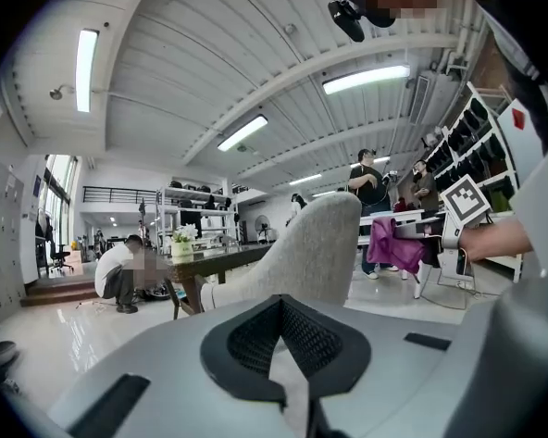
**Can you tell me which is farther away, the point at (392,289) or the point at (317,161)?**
the point at (317,161)

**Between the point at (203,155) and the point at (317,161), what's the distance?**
~139.0 inches

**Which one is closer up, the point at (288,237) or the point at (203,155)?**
the point at (288,237)

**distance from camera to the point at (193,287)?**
~18.9 inches

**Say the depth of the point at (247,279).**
~9.0 inches

